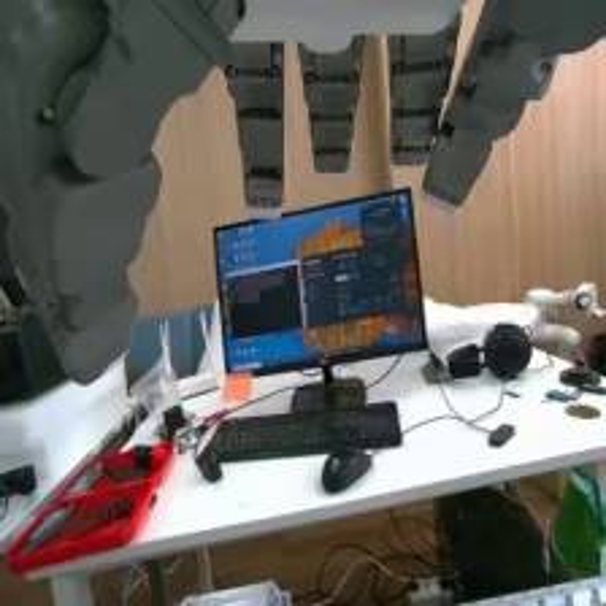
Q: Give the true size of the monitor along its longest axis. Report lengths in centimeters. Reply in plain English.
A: Approximately 54.3 centimeters.
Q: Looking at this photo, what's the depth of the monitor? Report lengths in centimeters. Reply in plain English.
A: Maybe 99.6 centimeters.
